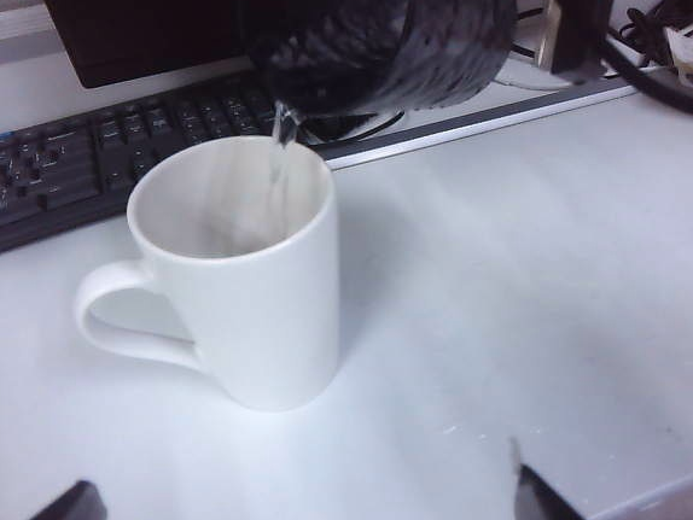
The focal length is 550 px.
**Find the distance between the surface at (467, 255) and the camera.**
36.5 cm.

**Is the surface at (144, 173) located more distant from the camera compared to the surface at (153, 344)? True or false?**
True.

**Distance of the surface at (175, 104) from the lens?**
47.4 cm.

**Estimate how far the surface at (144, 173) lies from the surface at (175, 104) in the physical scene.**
9.7 cm.

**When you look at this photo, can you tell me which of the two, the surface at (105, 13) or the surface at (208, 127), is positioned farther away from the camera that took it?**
The surface at (208, 127).

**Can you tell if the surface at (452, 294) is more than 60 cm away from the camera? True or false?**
False.

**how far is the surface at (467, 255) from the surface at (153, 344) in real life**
20.5 cm.

